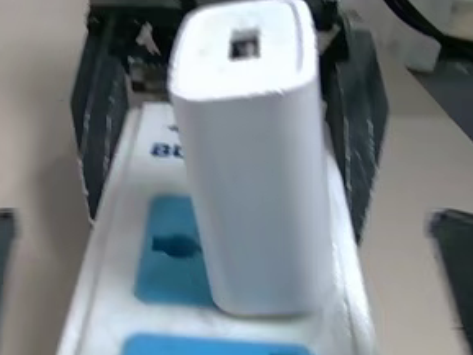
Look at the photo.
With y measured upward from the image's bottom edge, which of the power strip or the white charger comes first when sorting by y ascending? the power strip
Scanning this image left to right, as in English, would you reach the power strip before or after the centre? before
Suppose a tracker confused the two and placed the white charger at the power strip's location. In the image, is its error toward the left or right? left
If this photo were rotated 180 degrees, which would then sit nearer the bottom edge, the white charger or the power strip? the white charger
